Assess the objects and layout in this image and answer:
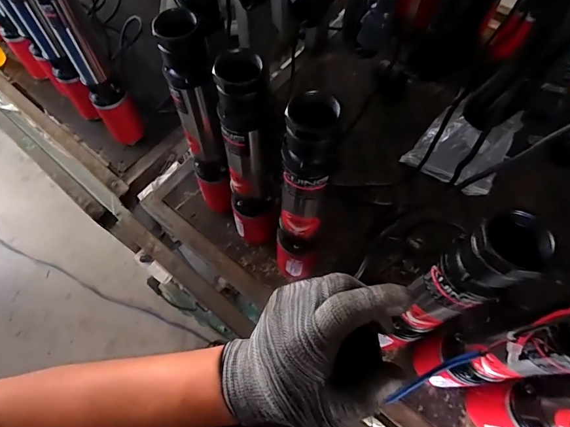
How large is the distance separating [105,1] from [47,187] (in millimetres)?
1031

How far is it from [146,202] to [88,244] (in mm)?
927

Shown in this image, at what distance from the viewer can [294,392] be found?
268 millimetres

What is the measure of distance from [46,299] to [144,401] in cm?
144.7

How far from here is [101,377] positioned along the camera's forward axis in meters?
0.319

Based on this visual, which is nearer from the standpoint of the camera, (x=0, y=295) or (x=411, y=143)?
(x=411, y=143)

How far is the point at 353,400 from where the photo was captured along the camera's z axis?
26.6 centimetres

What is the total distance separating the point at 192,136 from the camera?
57.9 centimetres

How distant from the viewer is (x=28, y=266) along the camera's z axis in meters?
1.513

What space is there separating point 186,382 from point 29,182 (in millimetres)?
1826

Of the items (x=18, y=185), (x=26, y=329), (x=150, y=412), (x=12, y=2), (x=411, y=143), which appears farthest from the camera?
(x=18, y=185)

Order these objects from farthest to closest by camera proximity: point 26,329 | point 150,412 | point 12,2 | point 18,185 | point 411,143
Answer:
point 18,185, point 26,329, point 411,143, point 12,2, point 150,412

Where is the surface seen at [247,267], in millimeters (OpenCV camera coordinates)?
(-77, 108, 760)

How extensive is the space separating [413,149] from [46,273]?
4.897 ft

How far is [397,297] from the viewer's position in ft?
0.837

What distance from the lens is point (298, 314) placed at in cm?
27.1

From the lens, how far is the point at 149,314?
4.807 feet

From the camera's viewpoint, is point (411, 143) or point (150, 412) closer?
point (150, 412)

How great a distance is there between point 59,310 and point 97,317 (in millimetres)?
159

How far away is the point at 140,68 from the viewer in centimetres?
83.1

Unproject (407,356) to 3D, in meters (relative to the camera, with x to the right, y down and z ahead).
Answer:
(0.210, 0.246, 0.675)

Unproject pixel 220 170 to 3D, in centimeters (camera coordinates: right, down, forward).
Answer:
(-11.6, -7.7, 65.9)

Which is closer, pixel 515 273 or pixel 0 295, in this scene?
pixel 515 273
